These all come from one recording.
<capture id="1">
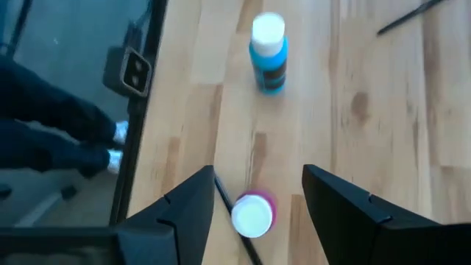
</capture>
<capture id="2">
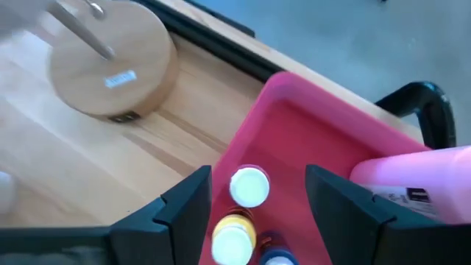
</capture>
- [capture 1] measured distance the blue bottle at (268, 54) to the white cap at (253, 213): 12.6 centimeters
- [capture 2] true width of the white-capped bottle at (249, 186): 2.7 centimeters
